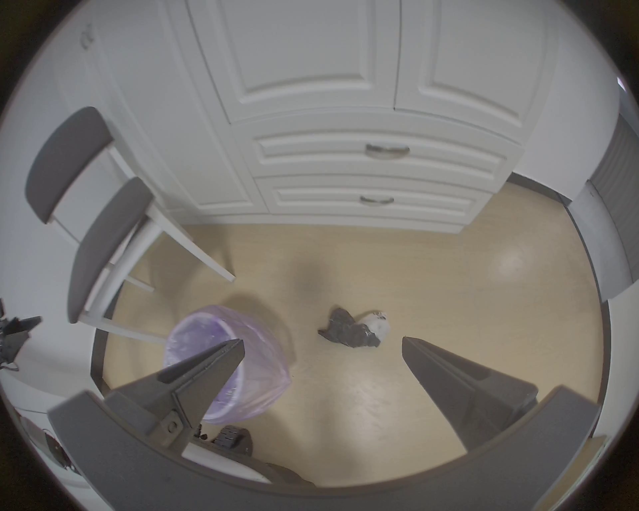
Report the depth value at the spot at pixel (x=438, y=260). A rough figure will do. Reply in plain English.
About 578 mm.
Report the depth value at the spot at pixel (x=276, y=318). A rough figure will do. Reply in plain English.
About 547 mm.
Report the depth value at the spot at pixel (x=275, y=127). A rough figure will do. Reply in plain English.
About 355 mm.
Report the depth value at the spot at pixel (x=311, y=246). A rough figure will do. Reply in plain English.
About 667 mm.
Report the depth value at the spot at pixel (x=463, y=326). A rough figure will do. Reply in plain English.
About 453 mm.
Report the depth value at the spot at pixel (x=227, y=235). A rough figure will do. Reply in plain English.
About 748 mm.
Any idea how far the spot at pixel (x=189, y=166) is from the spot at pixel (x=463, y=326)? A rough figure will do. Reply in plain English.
Looks like 1088 mm.
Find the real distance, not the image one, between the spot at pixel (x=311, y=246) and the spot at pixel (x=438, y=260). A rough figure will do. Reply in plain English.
Around 496 mm.
